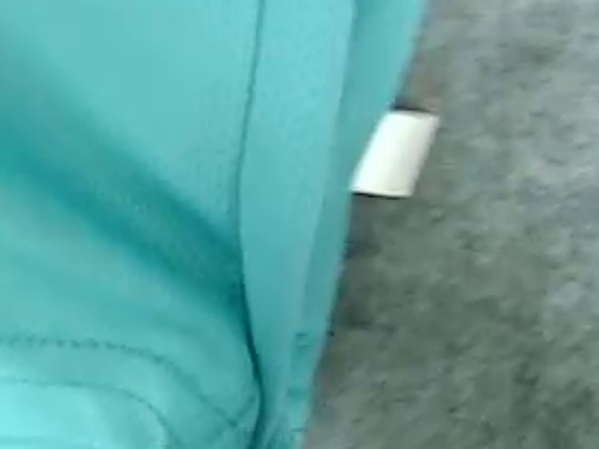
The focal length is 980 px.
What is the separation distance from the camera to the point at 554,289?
17.3 cm

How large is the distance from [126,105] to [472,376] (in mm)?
81

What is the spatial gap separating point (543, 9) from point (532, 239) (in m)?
0.038

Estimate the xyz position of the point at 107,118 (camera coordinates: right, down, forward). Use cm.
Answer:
(-2.7, -1.5, 13.8)

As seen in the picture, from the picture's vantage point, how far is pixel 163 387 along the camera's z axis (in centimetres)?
14.5

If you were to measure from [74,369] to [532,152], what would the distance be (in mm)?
80

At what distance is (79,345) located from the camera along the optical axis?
145 millimetres

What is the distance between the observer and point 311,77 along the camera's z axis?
13.5 cm

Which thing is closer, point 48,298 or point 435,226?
point 48,298

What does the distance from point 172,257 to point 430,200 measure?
44 mm

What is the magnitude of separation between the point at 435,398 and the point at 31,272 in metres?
0.077

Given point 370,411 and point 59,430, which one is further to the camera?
point 370,411

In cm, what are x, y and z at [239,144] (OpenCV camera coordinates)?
(-0.9, -1.1, 14.1)

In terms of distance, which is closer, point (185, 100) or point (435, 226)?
point (185, 100)

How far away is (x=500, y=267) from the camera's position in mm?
169

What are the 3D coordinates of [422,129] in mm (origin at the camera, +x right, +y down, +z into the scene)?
(19, -15, 156)

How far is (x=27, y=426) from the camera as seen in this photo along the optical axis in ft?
0.484

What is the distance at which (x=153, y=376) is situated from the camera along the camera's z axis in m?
0.145

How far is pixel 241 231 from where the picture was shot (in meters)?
0.143

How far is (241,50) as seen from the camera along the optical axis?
13.6 cm

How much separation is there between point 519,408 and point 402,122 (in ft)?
0.205
